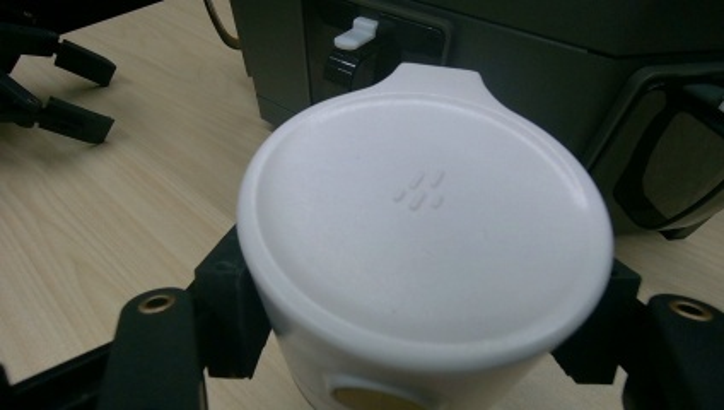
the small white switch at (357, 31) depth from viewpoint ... 0.161 metres
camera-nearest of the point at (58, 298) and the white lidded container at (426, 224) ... the white lidded container at (426, 224)
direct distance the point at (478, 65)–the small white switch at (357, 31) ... 0.054 metres
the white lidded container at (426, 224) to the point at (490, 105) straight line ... 0.038 metres
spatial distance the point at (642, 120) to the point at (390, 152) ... 0.117 metres
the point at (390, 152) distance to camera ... 0.075 metres
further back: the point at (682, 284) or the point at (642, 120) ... the point at (682, 284)
